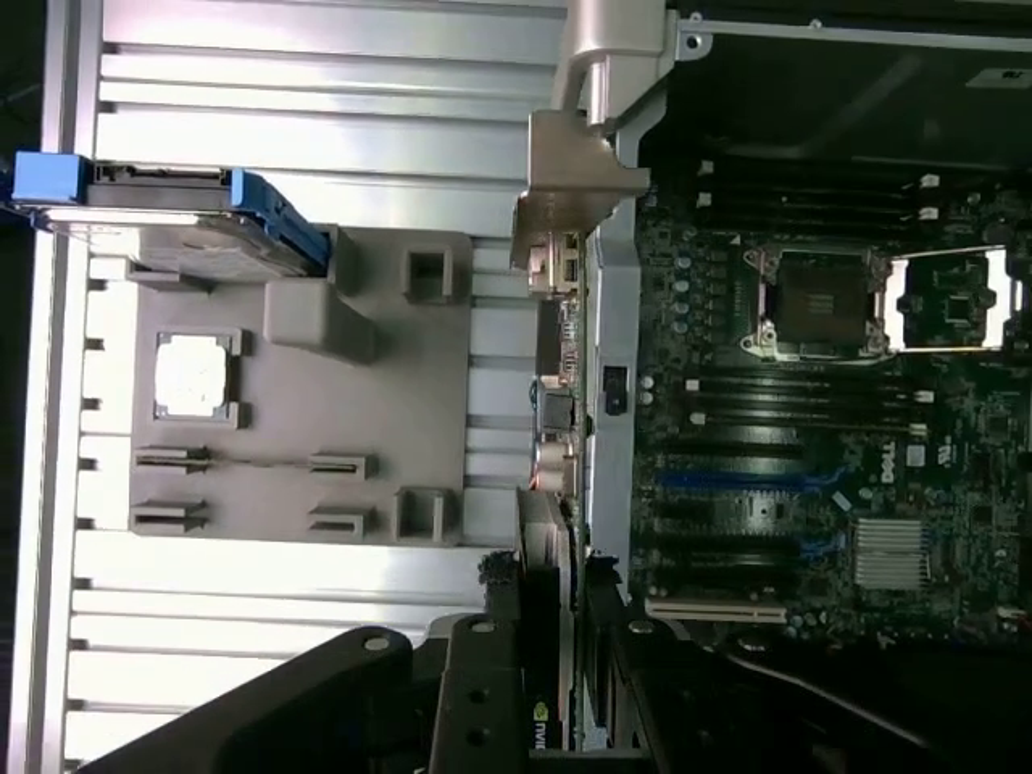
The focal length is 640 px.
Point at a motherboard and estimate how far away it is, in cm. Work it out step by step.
Pixel: (832, 468)
Endpoints: (830, 639), (839, 166)
Apparent span = √((839 - 830)² + (639 - 166)²) = 473 px
Actual span ≈ 30.4 cm
Depth = focal length · actual span / apparent span = 640 · 30.4 / 473 = 41.1 cm
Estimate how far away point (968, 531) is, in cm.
40.5
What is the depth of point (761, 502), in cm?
40.4
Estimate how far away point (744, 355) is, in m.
0.404
